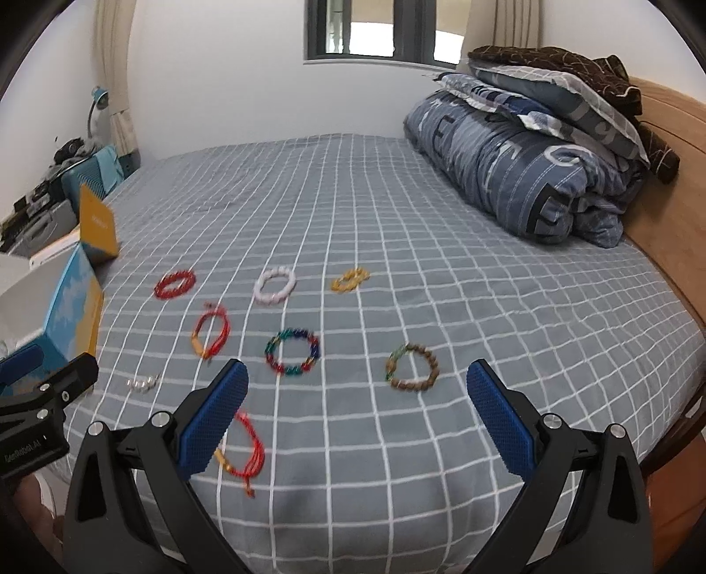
Question: Quick check: how far is point <360, 357> from point <253, 360>?
A. 24.6cm B. 12.2cm C. 17.3cm
Answer: B. 12.2cm

Question: What's the z-distance of point <328, 272> from the camera?
A. 20.4cm B. 41.6cm C. 10.0cm D. 4.9cm
Answer: B. 41.6cm

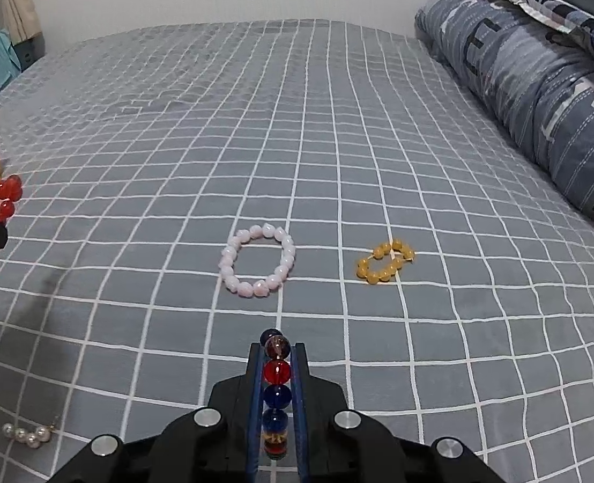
Question: Quick check: how far is point <185, 270> from point <41, 68>?
A. 247.1cm B. 114.8cm
Answer: B. 114.8cm

Question: What's the z-distance of point <185, 270> from the camera?
A. 7.7cm B. 26.3cm C. 14.2cm
Answer: B. 26.3cm

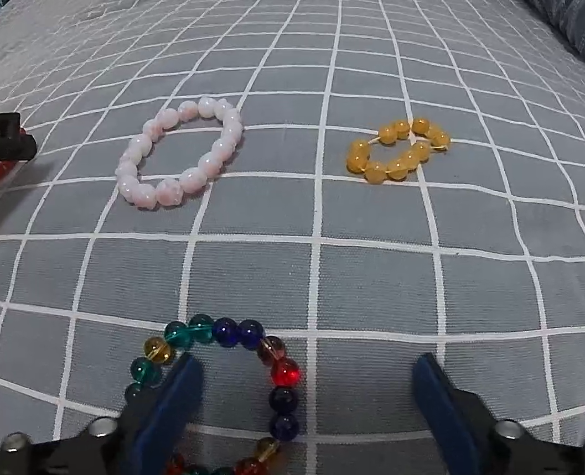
Question: Quick check: how far is point <513, 63> from point <324, 158>?
A. 17.9cm B. 26.0cm
Answer: B. 26.0cm

Question: What's the z-distance of point <513, 63> from the camera?
A. 25.3cm B. 50.5cm
Answer: A. 25.3cm

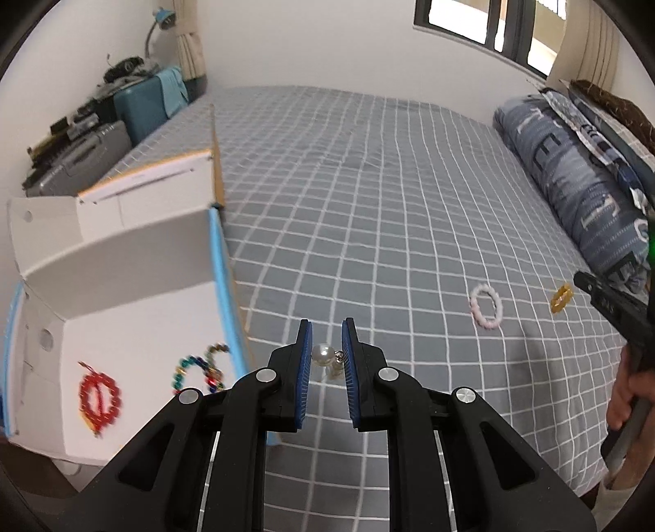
Question: Quick check: how far is point <230, 366> from point <282, 398>?
A. 8.6cm B. 21.6cm C. 13.6cm D. 5.4cm
Answer: B. 21.6cm

Question: What's the z-distance of point <214, 332> from the camera?
A. 27.4cm B. 50.2cm C. 14.9cm
Answer: A. 27.4cm

